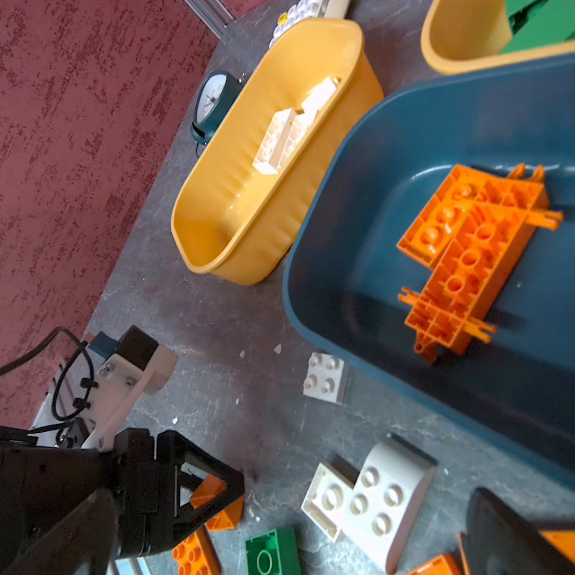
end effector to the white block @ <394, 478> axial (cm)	8
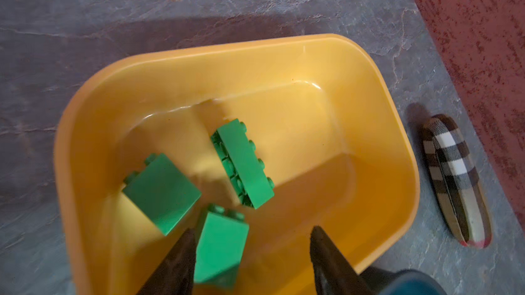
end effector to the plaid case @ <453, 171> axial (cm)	14
